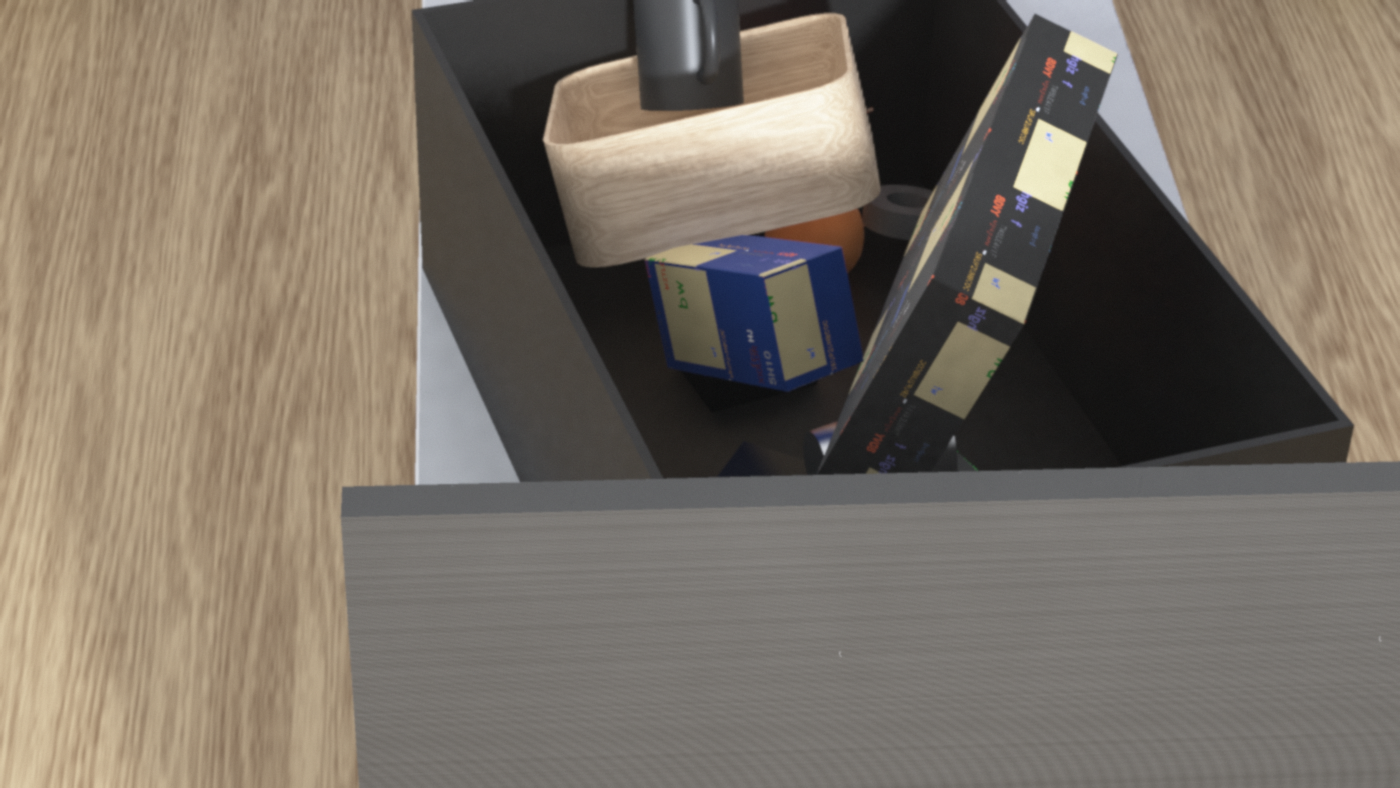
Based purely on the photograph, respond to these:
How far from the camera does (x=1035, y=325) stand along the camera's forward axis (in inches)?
81.36

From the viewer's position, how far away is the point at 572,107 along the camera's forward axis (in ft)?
6.669

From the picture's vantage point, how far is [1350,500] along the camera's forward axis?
1.253 metres

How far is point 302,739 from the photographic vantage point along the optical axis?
2.704 m

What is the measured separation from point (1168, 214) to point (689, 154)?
30.7cm

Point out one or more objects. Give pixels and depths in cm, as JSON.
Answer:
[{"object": "bin", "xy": [713, 152], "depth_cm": 185.9}]

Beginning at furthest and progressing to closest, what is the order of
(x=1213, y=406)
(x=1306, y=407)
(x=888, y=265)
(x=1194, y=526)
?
(x=888, y=265) > (x=1213, y=406) > (x=1306, y=407) > (x=1194, y=526)

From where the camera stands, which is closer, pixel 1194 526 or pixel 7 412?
pixel 1194 526

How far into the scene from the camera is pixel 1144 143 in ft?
7.501

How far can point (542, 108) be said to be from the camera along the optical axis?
6.799ft

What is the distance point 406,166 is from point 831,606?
7.381ft

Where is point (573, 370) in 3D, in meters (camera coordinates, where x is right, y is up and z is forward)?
(-0.076, 0.014, 1.737)

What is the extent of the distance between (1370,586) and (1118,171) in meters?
0.643

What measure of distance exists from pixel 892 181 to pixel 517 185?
304 millimetres

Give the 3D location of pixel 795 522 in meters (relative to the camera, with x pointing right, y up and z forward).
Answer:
(0.041, -0.055, 1.240)

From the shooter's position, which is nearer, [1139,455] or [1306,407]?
[1306,407]

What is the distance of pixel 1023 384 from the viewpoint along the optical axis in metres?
2.036

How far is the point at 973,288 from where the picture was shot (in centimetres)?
162.1
